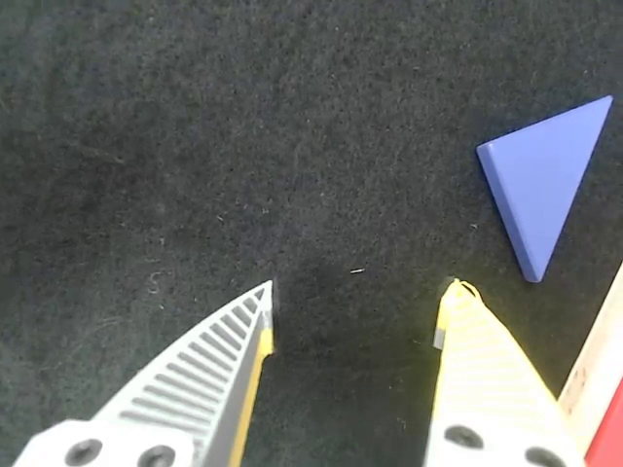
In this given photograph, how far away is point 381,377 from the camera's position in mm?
145

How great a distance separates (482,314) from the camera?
11.3cm

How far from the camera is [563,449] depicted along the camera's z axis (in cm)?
6.9

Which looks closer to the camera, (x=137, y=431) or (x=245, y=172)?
(x=137, y=431)

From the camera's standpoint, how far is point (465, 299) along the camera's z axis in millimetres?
121

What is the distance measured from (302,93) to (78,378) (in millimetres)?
113

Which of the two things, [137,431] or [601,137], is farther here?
[601,137]

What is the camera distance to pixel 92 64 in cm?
13.9

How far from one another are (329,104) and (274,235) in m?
0.047

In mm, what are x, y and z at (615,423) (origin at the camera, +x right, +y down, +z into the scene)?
(107, 66, 149)

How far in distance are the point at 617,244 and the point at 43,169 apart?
0.624 ft

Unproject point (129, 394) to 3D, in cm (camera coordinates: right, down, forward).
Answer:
(-3.3, 3.3, 8.7)

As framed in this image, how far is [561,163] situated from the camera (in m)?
0.141

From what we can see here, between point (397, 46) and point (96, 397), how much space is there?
5.80 inches

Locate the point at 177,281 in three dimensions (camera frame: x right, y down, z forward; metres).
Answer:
(-0.039, 0.017, 0.139)

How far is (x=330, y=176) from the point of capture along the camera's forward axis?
144 mm

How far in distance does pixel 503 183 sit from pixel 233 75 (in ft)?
0.304

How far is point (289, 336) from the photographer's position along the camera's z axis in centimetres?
14.2

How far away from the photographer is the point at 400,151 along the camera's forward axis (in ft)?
0.481

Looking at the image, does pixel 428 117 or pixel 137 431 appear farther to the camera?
pixel 428 117

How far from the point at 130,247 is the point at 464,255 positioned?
0.354 feet
